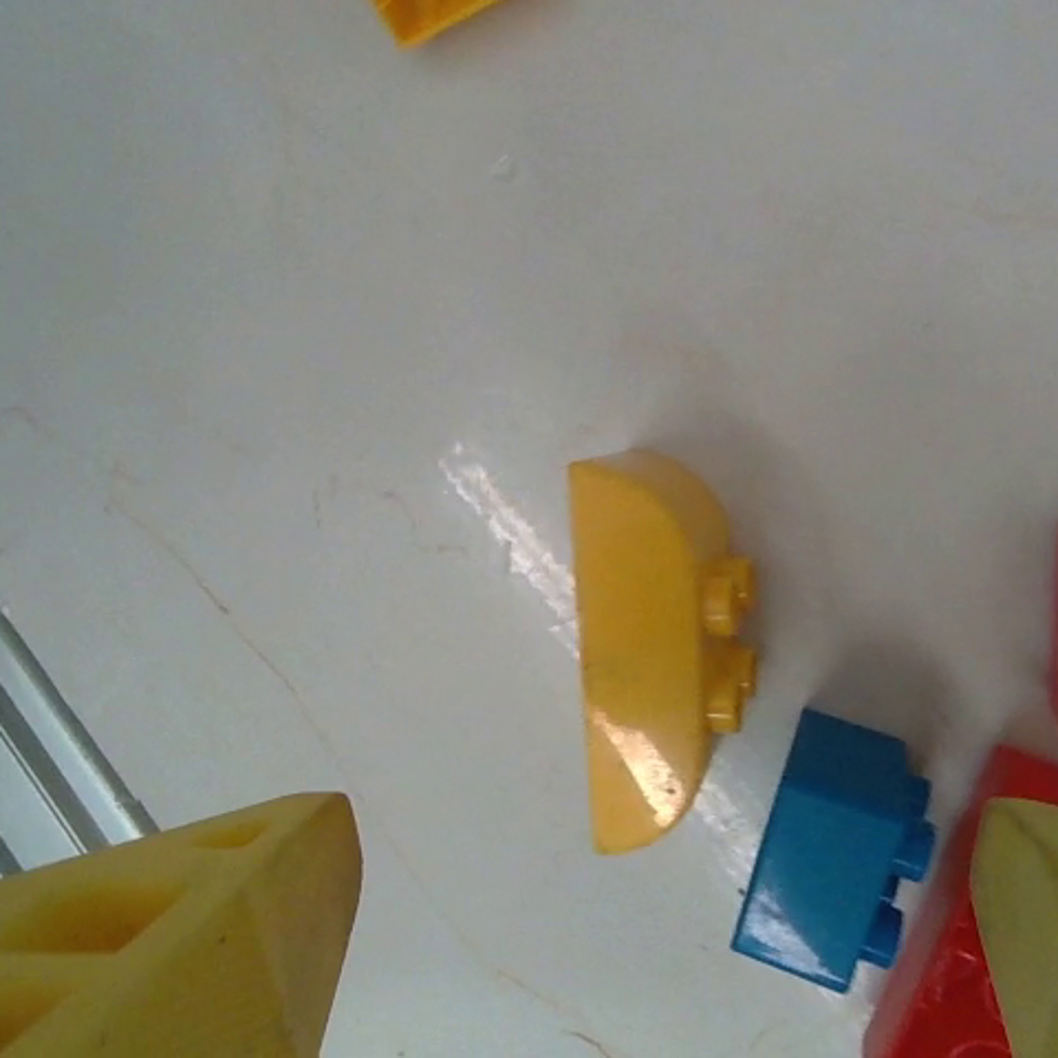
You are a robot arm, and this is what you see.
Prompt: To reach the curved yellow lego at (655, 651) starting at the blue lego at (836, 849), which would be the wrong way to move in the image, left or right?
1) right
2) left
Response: 1

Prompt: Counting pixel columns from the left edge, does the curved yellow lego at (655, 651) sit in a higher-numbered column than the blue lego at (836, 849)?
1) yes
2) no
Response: 2

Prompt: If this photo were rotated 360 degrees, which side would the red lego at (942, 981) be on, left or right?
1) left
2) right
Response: 2

